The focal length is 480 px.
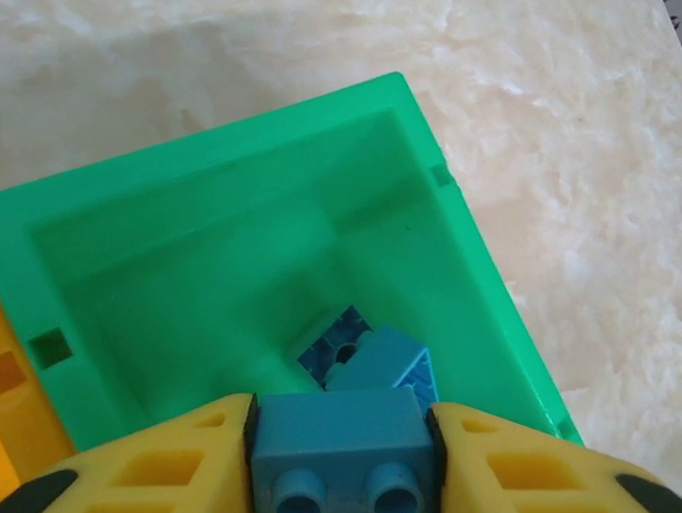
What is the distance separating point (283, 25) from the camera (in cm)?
22.1

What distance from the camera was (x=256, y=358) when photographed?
18.9 centimetres

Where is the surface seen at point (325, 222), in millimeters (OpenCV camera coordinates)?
(-7, -15, 210)

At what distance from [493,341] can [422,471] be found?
0.262 ft

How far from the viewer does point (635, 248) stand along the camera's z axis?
0.292 metres

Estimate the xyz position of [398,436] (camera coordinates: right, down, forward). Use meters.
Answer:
(0.010, 0.030, 0.078)

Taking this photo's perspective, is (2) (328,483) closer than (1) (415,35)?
Yes

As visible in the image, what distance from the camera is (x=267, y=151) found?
0.126 meters

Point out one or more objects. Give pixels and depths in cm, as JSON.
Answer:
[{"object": "blue lego", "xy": [341, 465], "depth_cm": 7.6}, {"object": "green container", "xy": [206, 235], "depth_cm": 18.8}]

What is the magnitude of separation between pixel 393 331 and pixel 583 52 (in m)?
0.251

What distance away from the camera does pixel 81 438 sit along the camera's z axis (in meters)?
0.098

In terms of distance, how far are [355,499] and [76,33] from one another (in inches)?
7.81

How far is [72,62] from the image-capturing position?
0.182 meters

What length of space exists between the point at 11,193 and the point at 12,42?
114mm

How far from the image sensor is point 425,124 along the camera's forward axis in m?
0.145

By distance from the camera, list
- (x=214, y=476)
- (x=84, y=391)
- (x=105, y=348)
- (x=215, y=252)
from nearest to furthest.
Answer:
(x=214, y=476) → (x=84, y=391) → (x=105, y=348) → (x=215, y=252)

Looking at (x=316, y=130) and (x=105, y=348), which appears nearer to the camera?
(x=316, y=130)

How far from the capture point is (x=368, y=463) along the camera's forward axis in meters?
0.077
